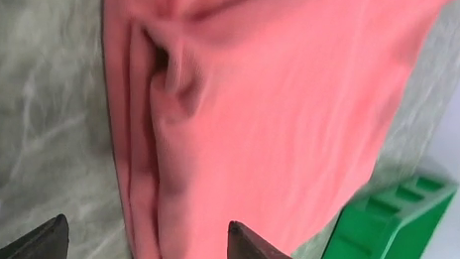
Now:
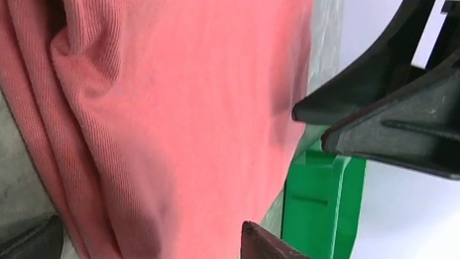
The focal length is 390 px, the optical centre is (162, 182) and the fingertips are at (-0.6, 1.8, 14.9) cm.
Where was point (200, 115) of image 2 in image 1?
[259, 149]
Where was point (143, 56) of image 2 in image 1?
[220, 96]
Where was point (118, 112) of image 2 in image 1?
[188, 137]
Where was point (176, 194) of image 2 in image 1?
[218, 210]
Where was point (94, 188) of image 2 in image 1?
[153, 187]
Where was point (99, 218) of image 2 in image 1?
[149, 210]
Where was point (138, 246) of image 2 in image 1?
[171, 241]
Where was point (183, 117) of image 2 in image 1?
[242, 148]
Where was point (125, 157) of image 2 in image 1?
[183, 171]
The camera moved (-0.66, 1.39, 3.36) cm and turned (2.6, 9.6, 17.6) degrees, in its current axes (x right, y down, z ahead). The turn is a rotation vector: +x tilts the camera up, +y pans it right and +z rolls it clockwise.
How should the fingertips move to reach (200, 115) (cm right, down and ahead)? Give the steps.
Same point in image 1: (259, 149)
Lens distortion: small
With the camera's turn undone = (259, 149) rotated by (-2.6, -9.6, -17.6) degrees = (181, 150)
Disparity in y = 150 - 115 = 35 px
Pixels from centre = 150 - 182 = -32 px
Depth = (focal length * move down - pixels from centre * move ahead) / disparity = (390 * 1.39 - (-32) * 3.36) / 35 = (542.1 - (-107.52)) / 35 = 649.62 / 35 = 18.6 cm
Right of the camera = (x - centre x) * depth / focal length = (200 - 162) * 18.6 / 390 = 1.8 cm
Down from the camera = (y - centre y) * depth / focal length = (115 - 182) * 18.6 / 390 = -3.2 cm
Offset = (right, down, depth) - fingertips = (1.8, -3.2, 18.6) - (-0.6, 1.8, 14.9) = (2.4, -5.0, 3.7) cm
Between the fingers? no
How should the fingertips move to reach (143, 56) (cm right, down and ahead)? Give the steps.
Same point in image 1: (220, 96)
Lens distortion: small
With the camera's turn undone = (220, 96) rotated by (-2.6, -9.6, -17.6) degrees = (129, 111)
Disparity in y = 111 - 56 = 55 px
Pixels from centre = 111 - 182 = -71 px
Depth = (focal length * move down - pixels from centre * move ahead) / disparity = (390 * 1.39 - (-71) * 3.36) / 55 = (542.1 - (-238.56)) / 55 = 780.66 / 55 = 14.2 cm
Right of the camera = (x - centre x) * depth / focal length = (143 - 162) * 14.2 / 390 = -0.7 cm
Down from the camera = (y - centre y) * depth / focal length = (56 - 182) * 14.2 / 390 = -4.6 cm
Offset = (right, down, depth) - fingertips = (-0.7, -4.6, 14.2) - (-0.6, 1.8, 14.9) = (-0.1, -6.4, -0.7) cm
Between the fingers? no
